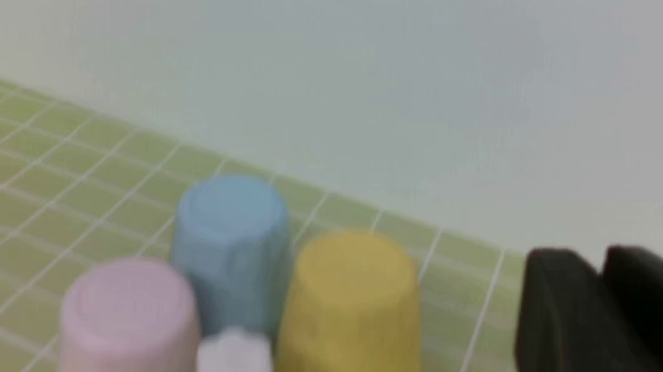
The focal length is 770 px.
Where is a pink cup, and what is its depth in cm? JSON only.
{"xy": [129, 322], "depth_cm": 33.8}
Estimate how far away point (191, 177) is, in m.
0.68
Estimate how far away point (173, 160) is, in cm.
70.1
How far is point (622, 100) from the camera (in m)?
0.50
